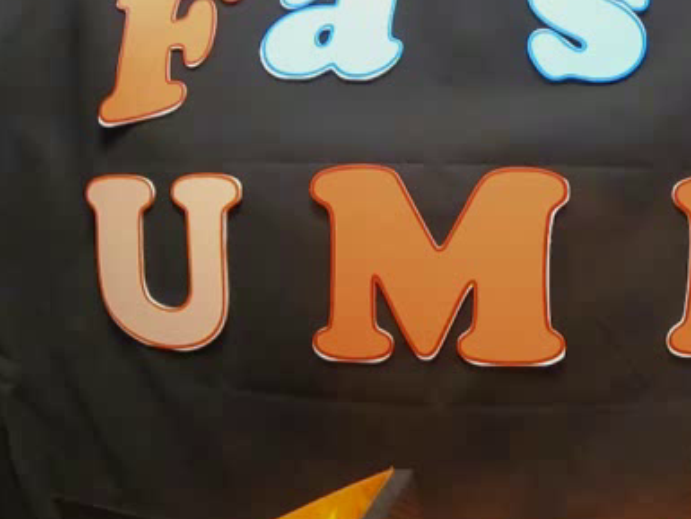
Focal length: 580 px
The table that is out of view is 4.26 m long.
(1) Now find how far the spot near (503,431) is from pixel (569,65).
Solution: about 654 millimeters
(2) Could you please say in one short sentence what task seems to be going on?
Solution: Cut-out letters seem to be being put up on a dark backdrop as a display.
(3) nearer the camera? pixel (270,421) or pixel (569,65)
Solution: pixel (569,65)
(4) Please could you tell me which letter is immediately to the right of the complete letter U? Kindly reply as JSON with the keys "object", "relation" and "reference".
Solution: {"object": "letter M", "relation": "next to, on the right of", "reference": "letter U"}
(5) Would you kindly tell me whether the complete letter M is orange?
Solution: Yes, it is.
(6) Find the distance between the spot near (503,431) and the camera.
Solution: about 831 millimeters
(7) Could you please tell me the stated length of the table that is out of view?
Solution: 4.26 m
